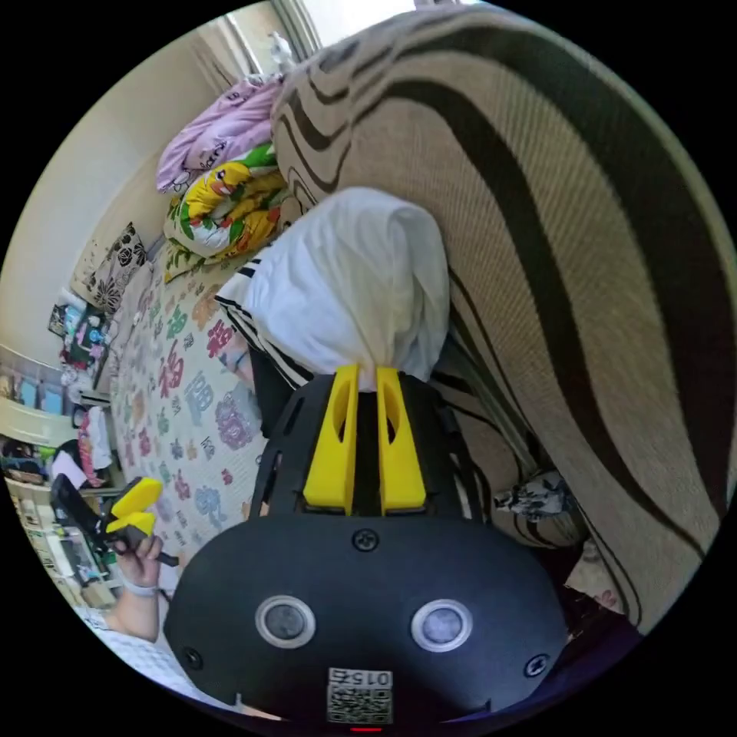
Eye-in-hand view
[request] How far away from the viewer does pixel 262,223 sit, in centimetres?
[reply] 58.8 cm.
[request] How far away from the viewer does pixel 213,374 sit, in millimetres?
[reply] 590 mm.
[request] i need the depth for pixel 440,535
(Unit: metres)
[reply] 0.045 m.
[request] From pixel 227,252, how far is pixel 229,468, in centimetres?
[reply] 70.2 cm.
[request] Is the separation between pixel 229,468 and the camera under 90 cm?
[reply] Yes.
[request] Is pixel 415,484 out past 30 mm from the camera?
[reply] Yes.
